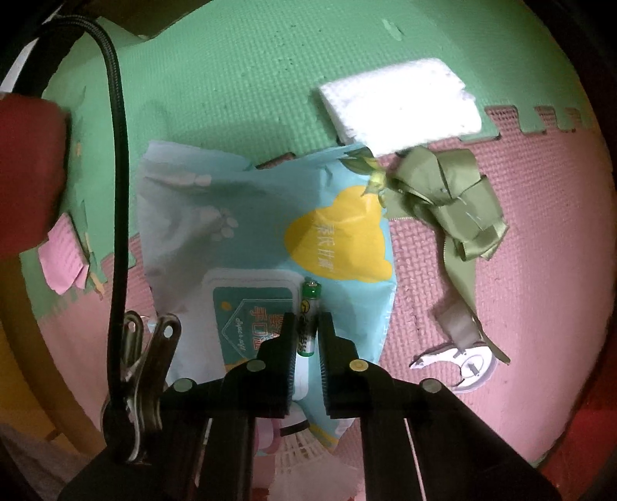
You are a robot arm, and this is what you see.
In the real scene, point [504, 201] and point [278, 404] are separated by 18.2 centimetres, point to point.
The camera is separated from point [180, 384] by 6.4 centimetres.
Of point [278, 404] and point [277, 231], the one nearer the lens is point [278, 404].
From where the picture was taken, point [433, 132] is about 10.9 centimetres away.
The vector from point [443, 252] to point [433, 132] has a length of 7.5 centimetres.
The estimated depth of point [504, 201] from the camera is 12.0 centimetres.
